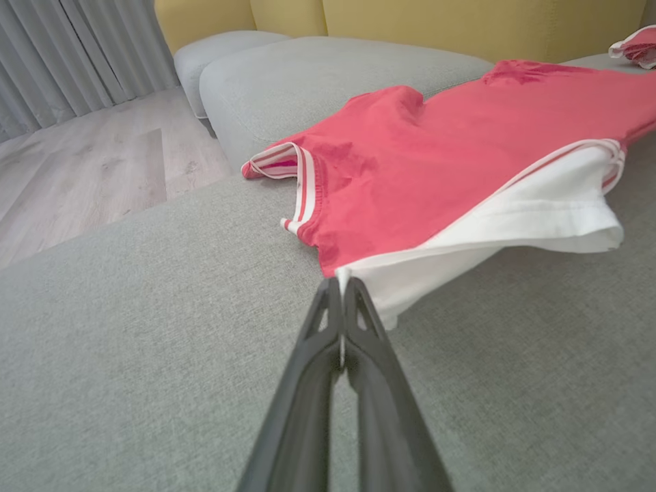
> What distance separates the point at x=502, y=168 from the camera? (Unit: metres) Answer in a sentence.
Looking through the camera, the point at x=502, y=168 is about 0.23 metres away.
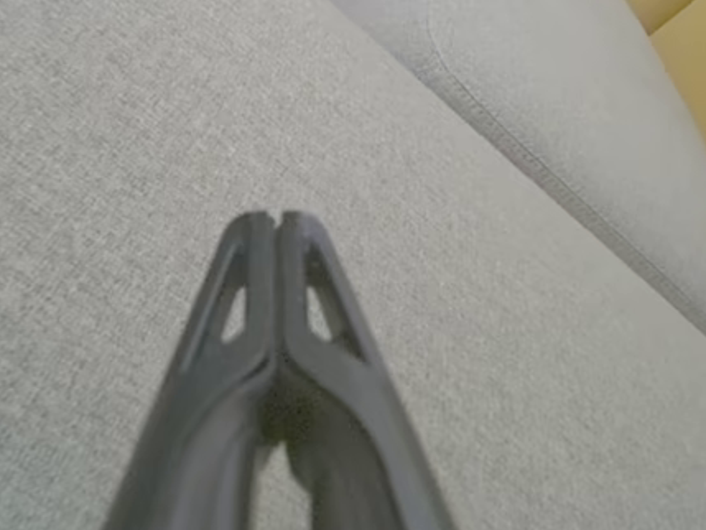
> What distance separates the point at x=298, y=63 from the camera? (Unit: metres) Answer in a sentence.
Looking through the camera, the point at x=298, y=63 is about 0.33 metres away.
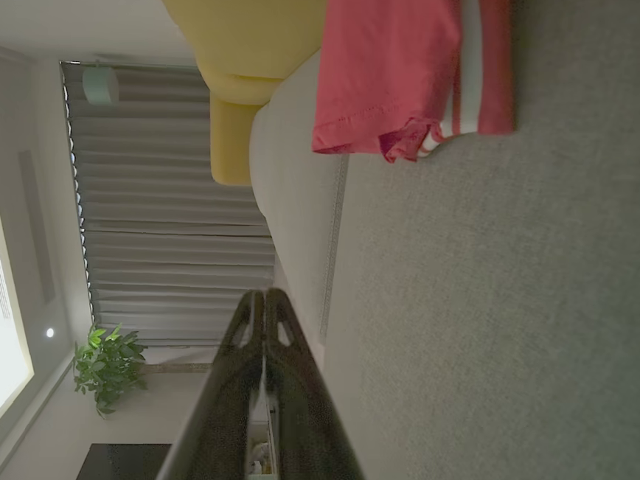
> What distance separates the point at x=84, y=328 from the camera? (Unit: metres) Answer in a sentence.
Looking through the camera, the point at x=84, y=328 is about 3.67 metres away.
